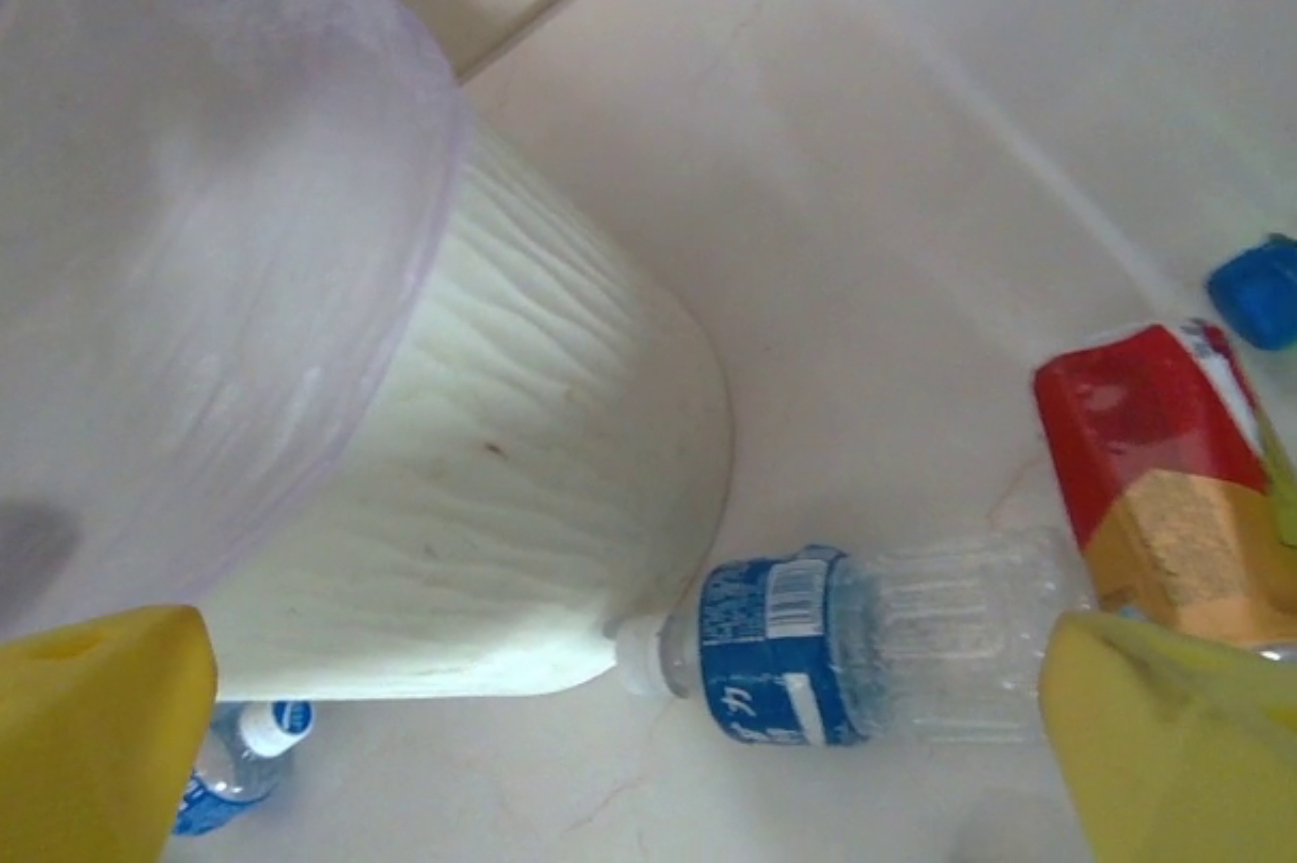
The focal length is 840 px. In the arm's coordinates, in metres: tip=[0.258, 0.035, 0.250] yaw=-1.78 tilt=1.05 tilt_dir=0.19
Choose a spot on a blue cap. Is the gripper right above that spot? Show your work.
Blue cap: pixel (1261, 291)
Where the gripper would land: (1034, 727)
Offset right in the image: about 0.091 m
Offset up in the image: about 0.114 m
Image right, in the arm's axes = (cos(yaw), sin(yaw)) = (cos(-1.78), sin(-1.78)) = (-0.208, -0.978)
Image up, in the arm's axes = (-sin(yaw), cos(yaw)) = (0.978, -0.208)
Move = offset right * image right + offset up * image up = 0.091 * (-0.208, -0.978) + 0.114 * (0.978, -0.208) = (0.093, -0.113) m
New position = tip + move = (0.258, 0.035) + (0.093, -0.113) = (0.351, -0.078) m
Distance to move = sqrt(0.093^2 + (-0.113)^2) = 0.146 m
Lined up (within 0.02 m)? 0.146 >= 0.02, so no
